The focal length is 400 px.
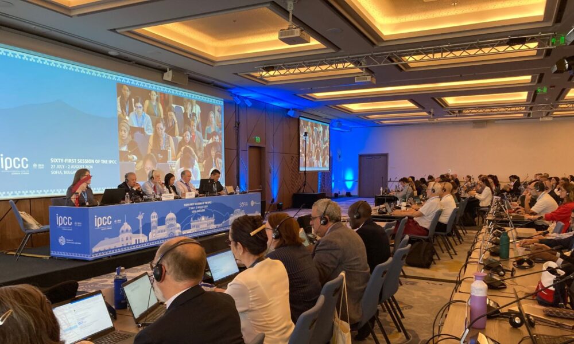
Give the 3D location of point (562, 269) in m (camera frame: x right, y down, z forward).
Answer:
(1.49, 0.53, 2.14)

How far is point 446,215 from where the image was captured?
6832mm

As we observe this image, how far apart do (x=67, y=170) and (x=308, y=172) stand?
380 inches

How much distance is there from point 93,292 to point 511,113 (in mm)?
16267

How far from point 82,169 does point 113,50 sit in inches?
98.2

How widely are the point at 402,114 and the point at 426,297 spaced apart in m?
11.7

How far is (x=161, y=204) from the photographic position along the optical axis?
6.29 meters

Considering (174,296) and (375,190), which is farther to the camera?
(375,190)

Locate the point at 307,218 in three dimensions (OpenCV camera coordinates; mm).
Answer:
(284, 635, 5371)

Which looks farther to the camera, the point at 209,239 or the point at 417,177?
the point at 417,177

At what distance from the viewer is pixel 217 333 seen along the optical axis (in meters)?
1.44

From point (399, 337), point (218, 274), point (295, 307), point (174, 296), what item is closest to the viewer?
point (174, 296)

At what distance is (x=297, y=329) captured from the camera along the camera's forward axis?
1777mm

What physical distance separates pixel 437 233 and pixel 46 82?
6.95m

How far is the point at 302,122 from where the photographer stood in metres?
14.5

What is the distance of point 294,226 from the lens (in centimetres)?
251

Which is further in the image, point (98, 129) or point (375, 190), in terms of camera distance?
point (375, 190)

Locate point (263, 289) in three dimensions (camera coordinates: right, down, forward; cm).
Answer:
(-11, 57, 192)

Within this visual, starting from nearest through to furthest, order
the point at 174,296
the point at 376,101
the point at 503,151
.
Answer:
the point at 174,296
the point at 376,101
the point at 503,151

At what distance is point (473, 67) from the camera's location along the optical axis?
320 inches

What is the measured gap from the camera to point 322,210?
333 centimetres

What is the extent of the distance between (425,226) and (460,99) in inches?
350

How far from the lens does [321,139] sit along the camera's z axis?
53.4ft
